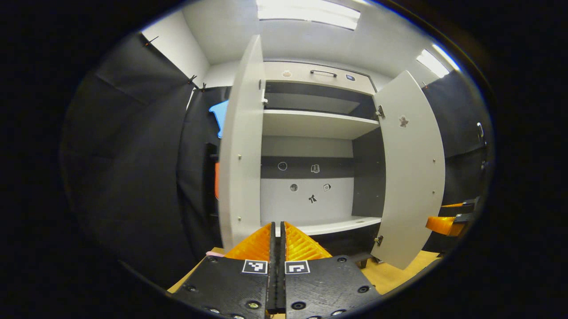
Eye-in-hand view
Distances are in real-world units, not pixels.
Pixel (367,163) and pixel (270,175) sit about 17.8 in from each other.
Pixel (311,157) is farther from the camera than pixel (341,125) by 7.4 in.
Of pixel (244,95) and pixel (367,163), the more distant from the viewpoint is pixel (367,163).
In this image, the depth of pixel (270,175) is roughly 25.3 in.
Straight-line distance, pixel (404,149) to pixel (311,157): 16.6 in.
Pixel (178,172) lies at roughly 26.6 in from the camera.
